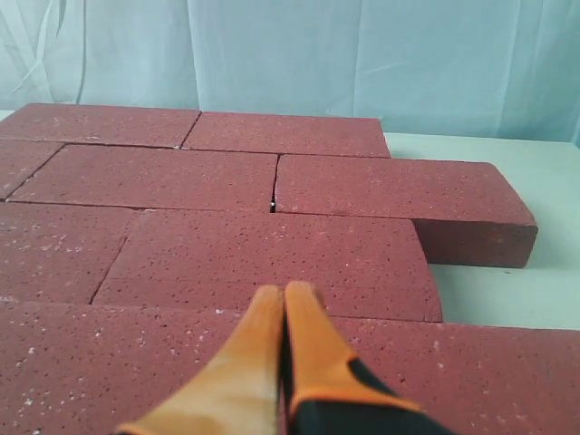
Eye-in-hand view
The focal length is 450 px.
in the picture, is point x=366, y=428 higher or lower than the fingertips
Point x=366, y=428 is lower in the picture.
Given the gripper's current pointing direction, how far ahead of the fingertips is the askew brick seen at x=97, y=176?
Still 32.6 centimetres.
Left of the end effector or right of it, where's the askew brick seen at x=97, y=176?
Left, I think.
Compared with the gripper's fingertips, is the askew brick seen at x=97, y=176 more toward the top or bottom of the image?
The askew brick seen at x=97, y=176 is closer to the top edge than the gripper's fingertips.
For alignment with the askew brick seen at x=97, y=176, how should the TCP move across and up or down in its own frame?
The gripper should go 18.5 centimetres left and 6.2 centimetres down.
